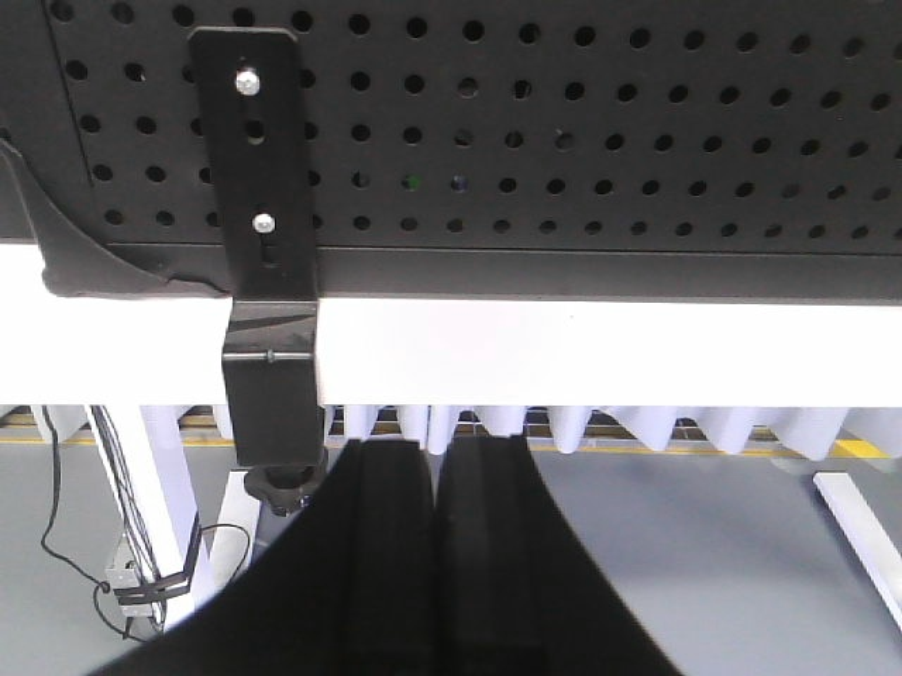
length estimate for the black bracket at (245, 66) (millimetres) = 150
the black bracket at (245, 66) width across (millimetres) = 30
lens-to-black bracket at (245, 66) distance (millimetres) = 205
